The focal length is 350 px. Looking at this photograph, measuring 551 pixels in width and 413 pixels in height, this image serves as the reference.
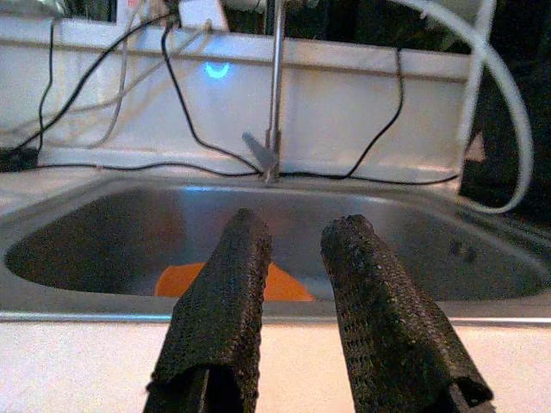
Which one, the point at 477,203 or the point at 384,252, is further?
the point at 477,203

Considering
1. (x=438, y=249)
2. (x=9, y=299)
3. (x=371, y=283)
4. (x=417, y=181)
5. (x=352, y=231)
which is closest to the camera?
(x=371, y=283)

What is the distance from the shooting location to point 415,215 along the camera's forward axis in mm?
505

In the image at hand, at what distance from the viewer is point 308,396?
12.9 centimetres

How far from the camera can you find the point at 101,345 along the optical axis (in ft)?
0.507

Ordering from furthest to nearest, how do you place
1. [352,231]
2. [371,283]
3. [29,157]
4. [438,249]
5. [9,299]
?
[29,157], [438,249], [9,299], [352,231], [371,283]

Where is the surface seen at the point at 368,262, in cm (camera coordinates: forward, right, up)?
(7.6, 2.0, -1.3)

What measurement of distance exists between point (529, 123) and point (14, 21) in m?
0.740

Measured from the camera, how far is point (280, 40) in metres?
0.517

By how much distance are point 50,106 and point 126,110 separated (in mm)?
120

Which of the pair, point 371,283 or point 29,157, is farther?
point 29,157

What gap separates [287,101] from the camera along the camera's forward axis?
1.984ft

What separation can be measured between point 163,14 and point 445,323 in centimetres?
61.0

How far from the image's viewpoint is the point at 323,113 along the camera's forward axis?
2.017 feet

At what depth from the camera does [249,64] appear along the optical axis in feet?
1.905

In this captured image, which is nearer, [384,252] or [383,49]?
[384,252]

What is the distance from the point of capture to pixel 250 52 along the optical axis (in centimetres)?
56.7

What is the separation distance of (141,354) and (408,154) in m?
0.606

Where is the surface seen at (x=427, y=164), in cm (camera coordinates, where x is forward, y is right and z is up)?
(65.2, 28.8, 7.1)

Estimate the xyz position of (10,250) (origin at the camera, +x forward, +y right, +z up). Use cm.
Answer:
(25.9, -20.1, -3.7)

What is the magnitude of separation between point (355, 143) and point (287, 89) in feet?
0.516

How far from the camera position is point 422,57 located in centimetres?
58.6

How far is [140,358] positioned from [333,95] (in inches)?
21.66
